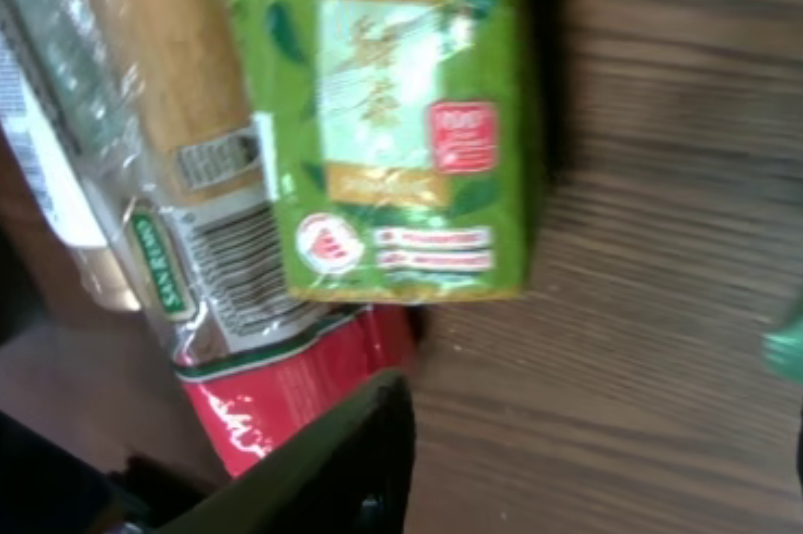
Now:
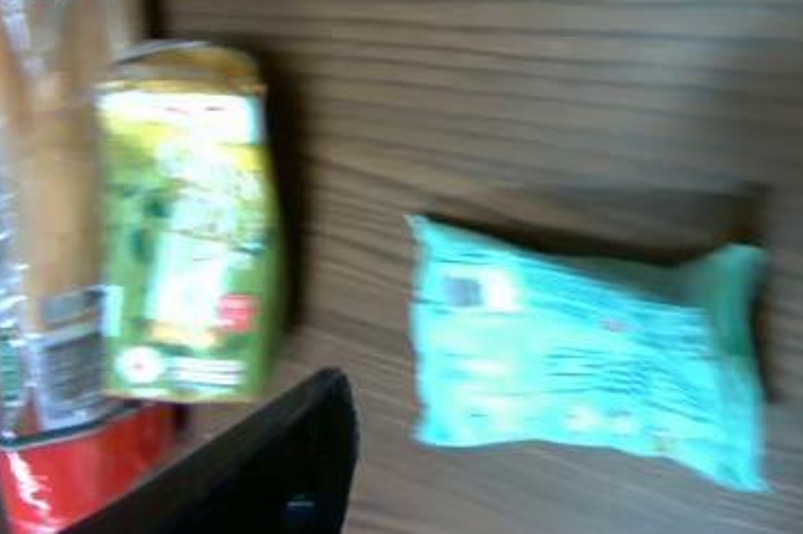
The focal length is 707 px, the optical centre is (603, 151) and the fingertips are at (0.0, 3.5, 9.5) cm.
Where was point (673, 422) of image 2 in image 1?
out of view
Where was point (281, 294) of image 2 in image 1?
[532, 101]
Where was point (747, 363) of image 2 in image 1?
out of view
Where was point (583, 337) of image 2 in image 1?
out of view
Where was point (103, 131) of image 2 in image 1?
out of view
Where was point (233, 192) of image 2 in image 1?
out of view
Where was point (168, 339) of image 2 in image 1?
[362, 198]
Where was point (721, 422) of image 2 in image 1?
out of view
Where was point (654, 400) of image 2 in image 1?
out of view
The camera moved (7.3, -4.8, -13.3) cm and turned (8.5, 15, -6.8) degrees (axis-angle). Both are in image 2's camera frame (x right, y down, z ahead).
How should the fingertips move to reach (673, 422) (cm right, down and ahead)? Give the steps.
Match in image 1: out of view, so can't triangulate
Depth by eye ≈ 23.1 cm
Right of the camera = (x - centre x) · depth / focal length = (673 - 603) · 23.1 / 707 = 2.3 cm
Down from the camera = (y - centre y) · depth / focal length = (422 - 151) · 23.1 / 707 = 8.9 cm
Offset = (right, down, depth) - fingertips = (2.3, 8.9, 23.1) - (0.0, 3.5, 9.5) = (2.3, 5.4, 13.6) cm
Between the fingers? no
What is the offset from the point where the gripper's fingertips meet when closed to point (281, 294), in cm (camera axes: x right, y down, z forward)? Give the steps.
Match in image 1: (532, 101)
Lens distortion: small
With the camera's turn undone = (532, 101) rotated by (-8.5, -15, 6.8) degrees = (336, 186)
Disparity in y = 186 - 294 = -108 px
Pixels from centre = 186 - 151 = 35 px
Depth = (focal length · move down - pixels from centre · move ahead) / disparity = (707 · (-4.8) - 35 · (-13.3)) / (-108) = (-3393.6 - (-465.5)) / (-108) = -2928.1 / (-108) = 27.1 cm
Right of the camera = (x - centre x) · depth / focal length = (281 - 603) · 27.1 / 707 = -12.3 cm
Down from the camera = (y - centre y) · depth / focal length = (294 - 151) · 27.1 / 707 = 5.5 cm
Offset = (right, down, depth) - fingertips = (-12.3, 5.5, 27.1) - (0.0, 3.5, 9.5) = (-12.3, 2.0, 17.6) cm
Between the fingers? no
